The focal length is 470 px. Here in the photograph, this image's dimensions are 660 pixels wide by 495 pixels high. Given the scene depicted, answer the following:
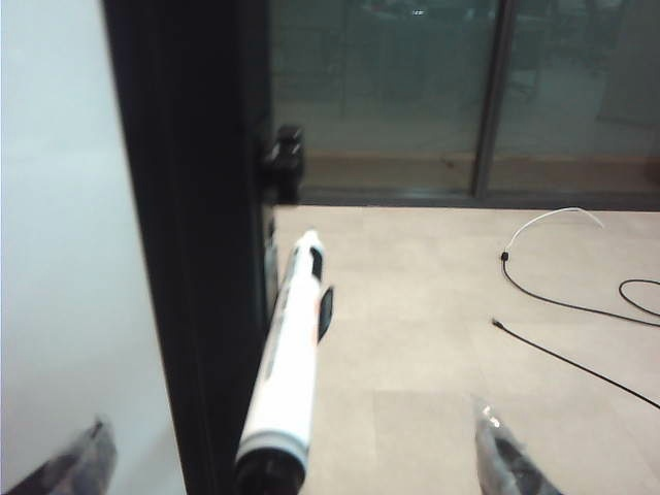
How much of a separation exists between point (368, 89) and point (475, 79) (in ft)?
1.478

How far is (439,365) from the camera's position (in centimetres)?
132.8

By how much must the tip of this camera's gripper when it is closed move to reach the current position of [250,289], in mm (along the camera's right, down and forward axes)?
(-15, -25, 37)

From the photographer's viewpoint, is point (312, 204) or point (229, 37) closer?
point (229, 37)

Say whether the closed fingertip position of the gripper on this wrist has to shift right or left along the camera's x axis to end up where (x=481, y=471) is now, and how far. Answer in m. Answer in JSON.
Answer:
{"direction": "right", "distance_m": 0.035}

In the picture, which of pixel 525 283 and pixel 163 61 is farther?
pixel 525 283

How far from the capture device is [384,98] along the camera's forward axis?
1976 mm

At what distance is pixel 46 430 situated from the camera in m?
0.177

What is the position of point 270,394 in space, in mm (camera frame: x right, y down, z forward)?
(-16, 36, 112)

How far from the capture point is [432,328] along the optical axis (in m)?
1.469

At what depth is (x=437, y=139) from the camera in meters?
2.081

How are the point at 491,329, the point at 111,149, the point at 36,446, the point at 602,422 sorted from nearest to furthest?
the point at 111,149 < the point at 36,446 < the point at 602,422 < the point at 491,329

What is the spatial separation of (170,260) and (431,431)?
1.120 m

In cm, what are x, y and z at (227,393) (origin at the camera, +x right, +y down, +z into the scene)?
(-3.5, 4.7, 15.0)

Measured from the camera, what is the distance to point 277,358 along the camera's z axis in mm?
124

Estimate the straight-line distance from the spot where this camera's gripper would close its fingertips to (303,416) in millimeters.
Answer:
15

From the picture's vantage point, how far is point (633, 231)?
7.051 feet

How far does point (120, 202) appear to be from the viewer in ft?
0.440

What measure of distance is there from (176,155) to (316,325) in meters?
0.066

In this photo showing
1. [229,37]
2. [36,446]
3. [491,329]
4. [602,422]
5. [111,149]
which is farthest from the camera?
[491,329]

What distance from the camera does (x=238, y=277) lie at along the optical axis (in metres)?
0.130

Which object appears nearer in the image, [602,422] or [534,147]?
[602,422]

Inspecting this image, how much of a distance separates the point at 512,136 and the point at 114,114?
2193 mm

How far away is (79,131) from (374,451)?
1.081 metres

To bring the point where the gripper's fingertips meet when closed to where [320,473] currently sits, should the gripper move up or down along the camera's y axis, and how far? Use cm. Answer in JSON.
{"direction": "down", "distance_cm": 45.7}

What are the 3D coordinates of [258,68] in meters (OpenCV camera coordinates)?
(-0.019, -0.043, 0.115)

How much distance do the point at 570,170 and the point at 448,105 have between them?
690mm
